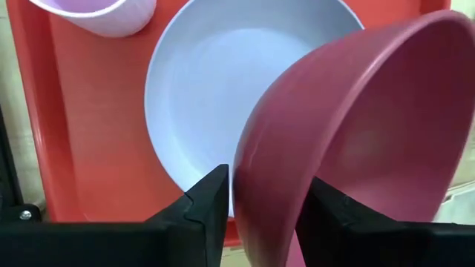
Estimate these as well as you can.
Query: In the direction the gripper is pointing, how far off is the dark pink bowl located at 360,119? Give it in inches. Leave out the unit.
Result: 1.4
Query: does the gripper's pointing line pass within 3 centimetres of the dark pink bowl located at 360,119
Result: no
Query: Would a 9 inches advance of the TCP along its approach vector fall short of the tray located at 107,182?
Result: no
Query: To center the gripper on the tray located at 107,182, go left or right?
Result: left
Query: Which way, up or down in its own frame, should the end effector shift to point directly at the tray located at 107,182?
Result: down
